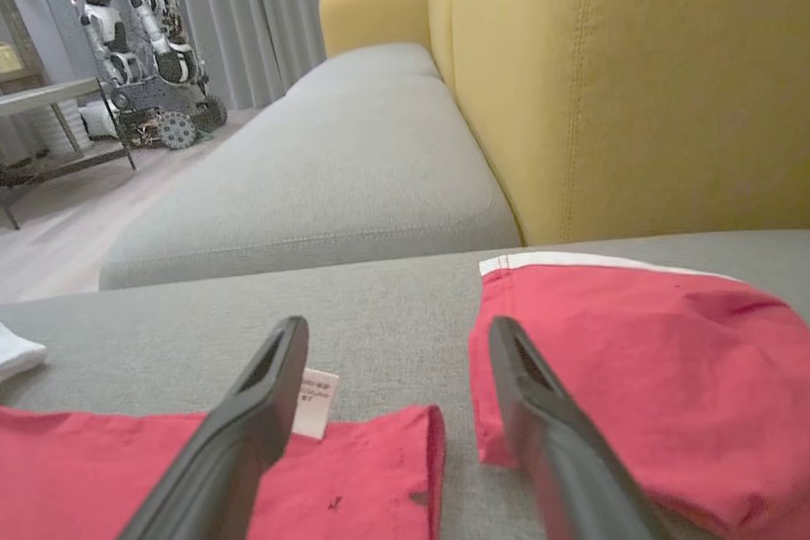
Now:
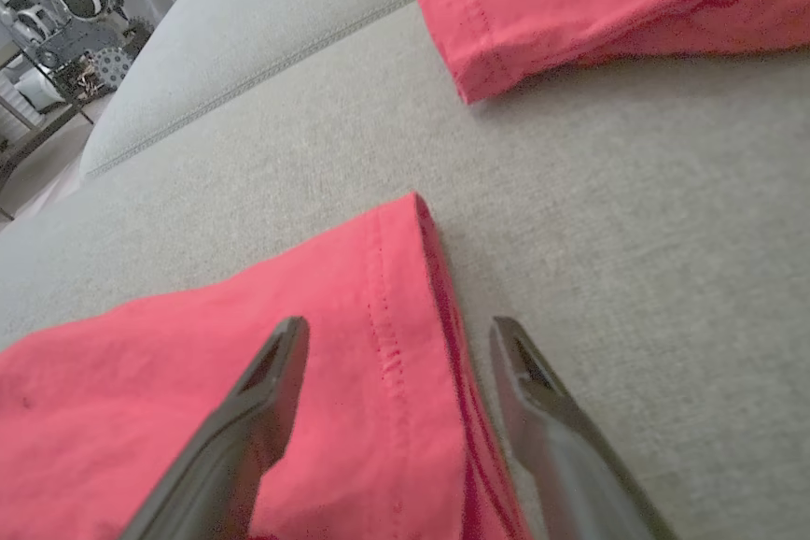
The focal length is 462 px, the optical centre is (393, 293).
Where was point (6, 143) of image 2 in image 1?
[45, 152]
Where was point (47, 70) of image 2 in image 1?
[114, 108]
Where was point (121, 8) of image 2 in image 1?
[204, 84]
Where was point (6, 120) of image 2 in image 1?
[55, 134]
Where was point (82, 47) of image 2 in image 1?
[155, 102]
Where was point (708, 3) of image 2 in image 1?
[713, 518]
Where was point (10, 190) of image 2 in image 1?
[30, 200]
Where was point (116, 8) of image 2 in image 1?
[199, 83]
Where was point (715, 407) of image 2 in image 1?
out of view
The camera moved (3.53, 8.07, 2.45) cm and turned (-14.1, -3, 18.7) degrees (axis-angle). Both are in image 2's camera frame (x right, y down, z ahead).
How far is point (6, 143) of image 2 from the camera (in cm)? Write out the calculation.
Match in image 1: (45, 152)
Lens distortion: too large to triangulate
Depth by eye ≈ 275.0 cm
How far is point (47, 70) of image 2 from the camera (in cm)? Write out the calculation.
Match in image 1: (114, 108)
Lens distortion: too large to triangulate
Depth by eye ≈ 250.1 cm
